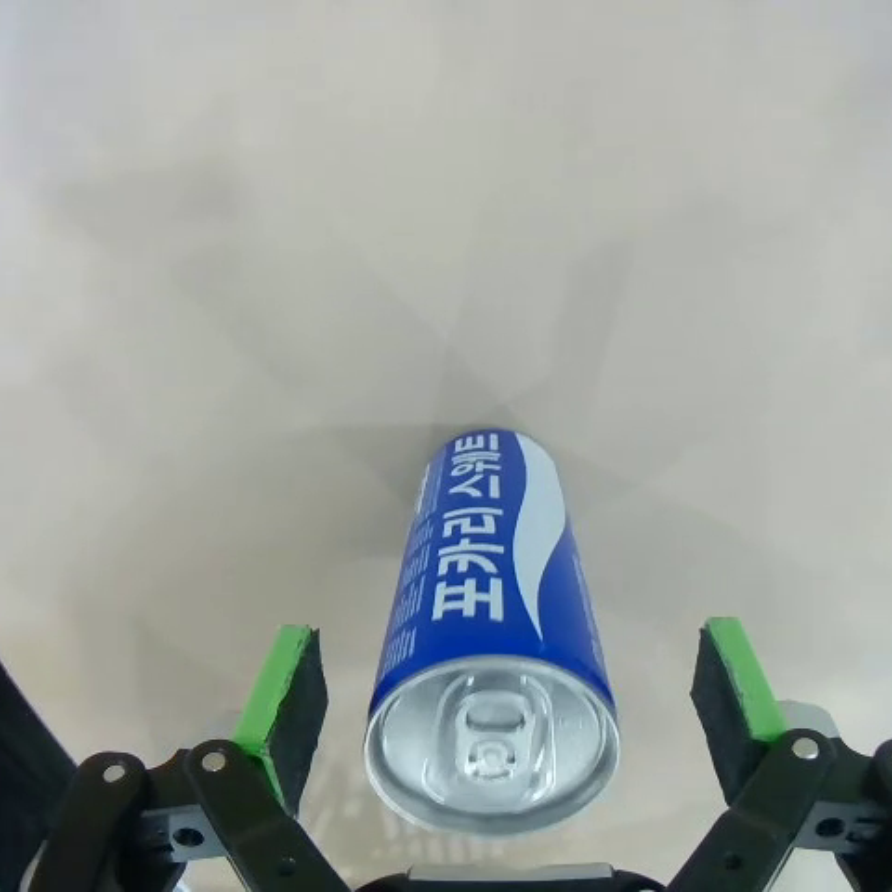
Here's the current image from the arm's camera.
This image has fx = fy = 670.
Operator: Please work out how wide the can is.
a: 72 mm
b: 45 mm
c: 114 mm
Robot: b: 45 mm
Operator: The can is how far from the camera?
a: 229 mm
b: 39 mm
c: 126 mm
d: 70 mm
Robot: c: 126 mm
